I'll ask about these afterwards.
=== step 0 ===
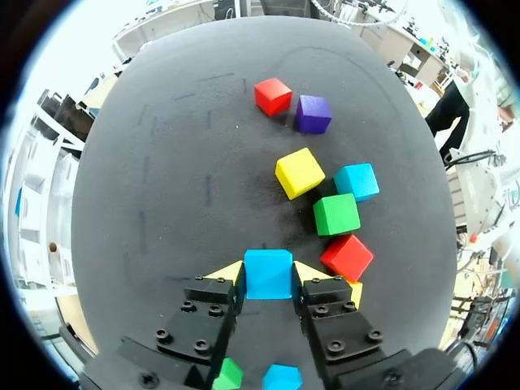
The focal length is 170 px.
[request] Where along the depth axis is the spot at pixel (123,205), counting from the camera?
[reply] around 156 mm
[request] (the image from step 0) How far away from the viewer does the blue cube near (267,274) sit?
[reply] around 98 mm
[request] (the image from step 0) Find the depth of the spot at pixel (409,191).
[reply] around 166 mm
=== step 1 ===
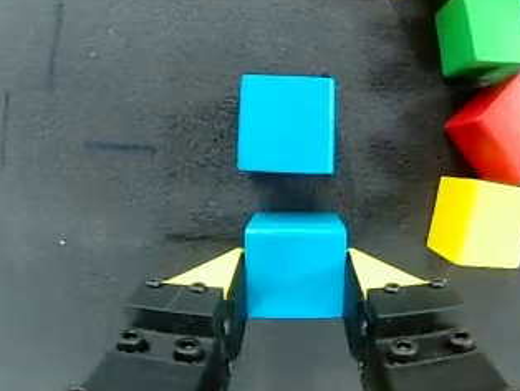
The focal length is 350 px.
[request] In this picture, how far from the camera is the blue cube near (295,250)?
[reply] around 106 mm
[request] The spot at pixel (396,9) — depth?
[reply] around 125 mm
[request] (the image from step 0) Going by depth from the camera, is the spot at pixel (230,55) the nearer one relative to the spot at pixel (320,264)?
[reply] no
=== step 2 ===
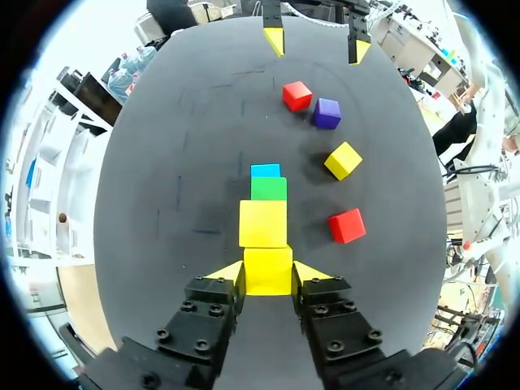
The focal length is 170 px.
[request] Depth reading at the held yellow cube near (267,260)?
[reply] around 107 mm
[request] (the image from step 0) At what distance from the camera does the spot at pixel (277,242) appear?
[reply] around 152 mm
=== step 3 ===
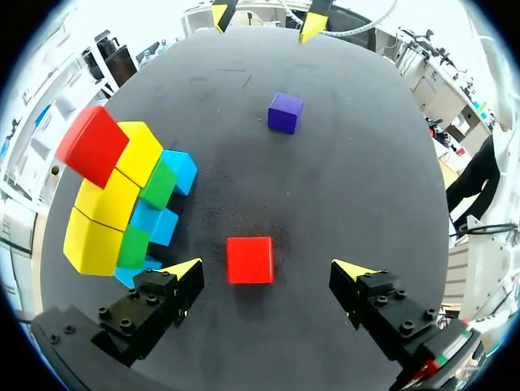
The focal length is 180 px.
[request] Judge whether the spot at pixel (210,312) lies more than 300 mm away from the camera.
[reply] no
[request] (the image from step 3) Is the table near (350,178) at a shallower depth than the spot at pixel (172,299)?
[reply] no
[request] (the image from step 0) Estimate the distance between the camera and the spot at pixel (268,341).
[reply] around 127 mm
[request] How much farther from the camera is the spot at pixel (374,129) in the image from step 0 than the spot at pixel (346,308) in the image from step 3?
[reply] 111 mm
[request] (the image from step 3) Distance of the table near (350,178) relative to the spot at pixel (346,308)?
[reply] around 128 mm
